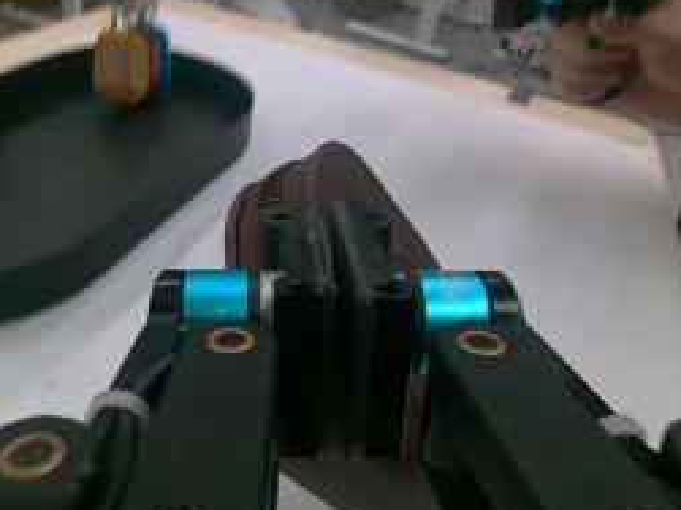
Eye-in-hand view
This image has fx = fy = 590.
Query: Tell me which of the point at 457,161 and the point at 199,283 is more distant from the lens. Return JSON.
Result: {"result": "point at 457,161"}
Query: Depth to the point at 316,440, please. Answer in cm. Return JSON.
Result: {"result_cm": 8.9}
Query: how far away is the point at 383,391 from the camera in this shot
Answer in cm. Return JSON.
Result: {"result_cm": 8.7}
